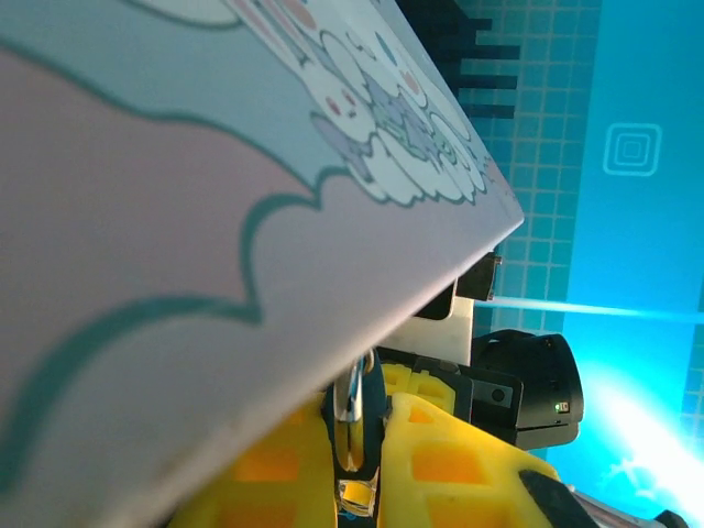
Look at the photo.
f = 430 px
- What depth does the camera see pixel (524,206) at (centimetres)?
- Close to 65.9 centimetres.
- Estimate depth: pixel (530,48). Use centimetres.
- Looks like 63.4 centimetres.
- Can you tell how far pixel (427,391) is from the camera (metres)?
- 0.173 metres.
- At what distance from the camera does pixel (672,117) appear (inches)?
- I'd estimate 24.3 inches.
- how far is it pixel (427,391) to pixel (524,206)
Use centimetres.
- Somewhere around 55.8 centimetres.
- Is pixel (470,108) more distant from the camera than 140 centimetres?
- no
